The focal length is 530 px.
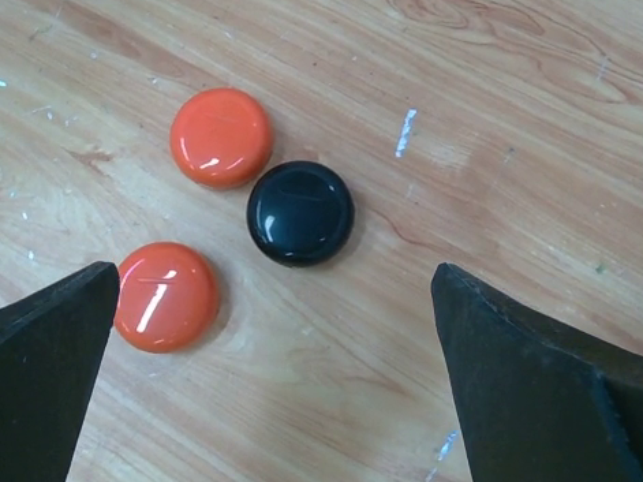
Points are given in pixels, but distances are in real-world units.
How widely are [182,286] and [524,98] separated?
18.7cm

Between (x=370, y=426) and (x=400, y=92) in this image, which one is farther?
(x=400, y=92)

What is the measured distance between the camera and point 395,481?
232 mm

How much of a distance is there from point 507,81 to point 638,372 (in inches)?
8.38

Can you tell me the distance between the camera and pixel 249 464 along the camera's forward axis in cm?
23.5

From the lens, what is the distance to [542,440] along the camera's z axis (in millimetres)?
91

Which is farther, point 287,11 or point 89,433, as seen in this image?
point 287,11

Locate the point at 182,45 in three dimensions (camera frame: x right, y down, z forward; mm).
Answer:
(-75, -105, 275)

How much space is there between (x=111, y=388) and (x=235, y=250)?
3.34 inches

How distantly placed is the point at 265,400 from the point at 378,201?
0.10 meters

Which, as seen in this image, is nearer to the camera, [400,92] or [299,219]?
[299,219]

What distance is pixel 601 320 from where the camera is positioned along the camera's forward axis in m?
0.24

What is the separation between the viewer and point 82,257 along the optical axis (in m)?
0.26

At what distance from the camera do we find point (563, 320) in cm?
24.1

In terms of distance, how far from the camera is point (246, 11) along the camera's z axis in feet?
0.91

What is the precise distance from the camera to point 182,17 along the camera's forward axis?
0.913 ft

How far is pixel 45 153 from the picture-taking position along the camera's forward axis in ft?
0.88

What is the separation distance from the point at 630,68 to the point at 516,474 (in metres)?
0.23

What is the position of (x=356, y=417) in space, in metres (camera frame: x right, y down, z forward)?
(0.015, 0.076, 0.237)

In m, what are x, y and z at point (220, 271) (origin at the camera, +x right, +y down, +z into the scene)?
(-0.048, 0.014, 0.251)

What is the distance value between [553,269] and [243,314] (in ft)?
0.47
